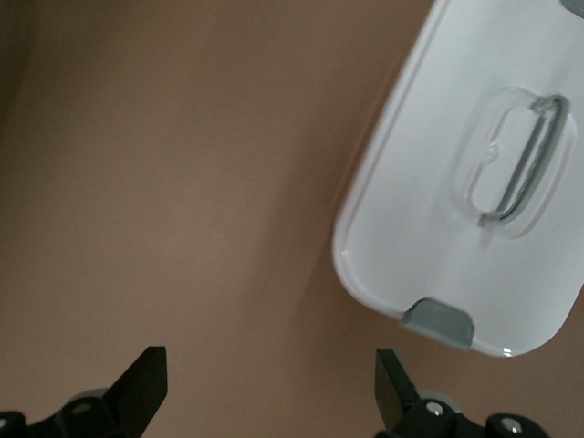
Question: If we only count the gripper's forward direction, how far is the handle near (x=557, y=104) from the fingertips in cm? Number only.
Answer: 15.9

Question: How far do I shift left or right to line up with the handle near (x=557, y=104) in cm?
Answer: right: 24.1

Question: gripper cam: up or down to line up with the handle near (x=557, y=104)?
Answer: up

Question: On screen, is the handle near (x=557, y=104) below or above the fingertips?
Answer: above

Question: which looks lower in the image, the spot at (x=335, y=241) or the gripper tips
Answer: the gripper tips

